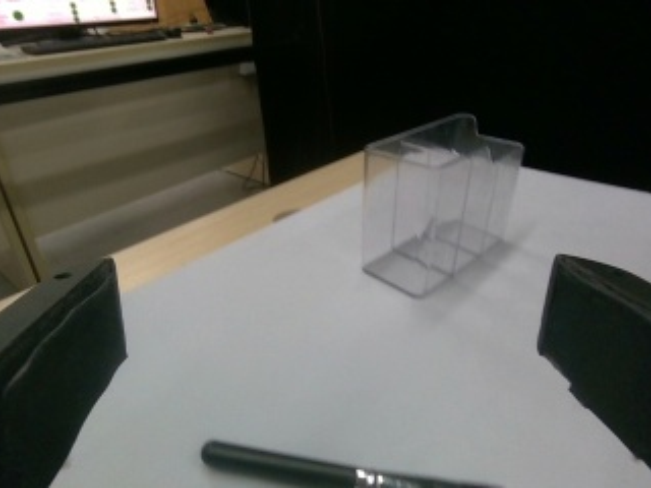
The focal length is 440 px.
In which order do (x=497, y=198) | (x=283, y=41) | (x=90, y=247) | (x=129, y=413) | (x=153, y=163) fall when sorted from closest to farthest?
1. (x=129, y=413)
2. (x=497, y=198)
3. (x=283, y=41)
4. (x=153, y=163)
5. (x=90, y=247)

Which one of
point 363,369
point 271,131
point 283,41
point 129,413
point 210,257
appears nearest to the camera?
point 129,413

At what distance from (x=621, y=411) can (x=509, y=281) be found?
0.29m

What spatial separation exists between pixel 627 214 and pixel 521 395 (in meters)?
0.28

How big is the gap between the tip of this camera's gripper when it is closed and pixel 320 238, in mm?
287

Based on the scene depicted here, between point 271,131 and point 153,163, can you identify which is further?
point 153,163

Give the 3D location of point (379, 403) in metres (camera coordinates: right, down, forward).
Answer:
(0.029, 0.087, 0.244)

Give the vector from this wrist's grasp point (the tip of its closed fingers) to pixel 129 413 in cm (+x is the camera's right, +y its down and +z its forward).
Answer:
(-10.8, 8.7, 11.9)

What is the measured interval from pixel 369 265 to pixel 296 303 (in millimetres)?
69

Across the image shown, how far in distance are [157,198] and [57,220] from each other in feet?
2.16

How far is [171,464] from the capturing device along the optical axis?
208mm

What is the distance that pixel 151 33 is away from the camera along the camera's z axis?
144.2cm

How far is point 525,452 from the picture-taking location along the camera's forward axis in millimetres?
222

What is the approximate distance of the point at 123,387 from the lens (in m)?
0.25

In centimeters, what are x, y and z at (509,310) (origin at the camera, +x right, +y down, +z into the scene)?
(12.6, 4.6, 31.6)

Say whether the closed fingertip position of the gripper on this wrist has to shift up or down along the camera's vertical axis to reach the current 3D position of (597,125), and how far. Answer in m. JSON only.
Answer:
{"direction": "up", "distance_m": 0.222}

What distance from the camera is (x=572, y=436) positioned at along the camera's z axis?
231 mm

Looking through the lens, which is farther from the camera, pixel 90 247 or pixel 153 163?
pixel 90 247

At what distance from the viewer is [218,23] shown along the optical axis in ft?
5.80

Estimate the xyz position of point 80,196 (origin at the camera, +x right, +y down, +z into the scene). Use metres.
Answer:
(-0.782, -0.153, 1.336)

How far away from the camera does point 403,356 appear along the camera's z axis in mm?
275

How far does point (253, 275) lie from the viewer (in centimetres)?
35.0

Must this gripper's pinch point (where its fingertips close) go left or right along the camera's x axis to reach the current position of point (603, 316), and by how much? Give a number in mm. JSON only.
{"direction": "right", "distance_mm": 46}

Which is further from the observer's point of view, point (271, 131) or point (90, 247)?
point (90, 247)

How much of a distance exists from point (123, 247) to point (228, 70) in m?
0.78

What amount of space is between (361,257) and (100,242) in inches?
60.79

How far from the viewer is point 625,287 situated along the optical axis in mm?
78
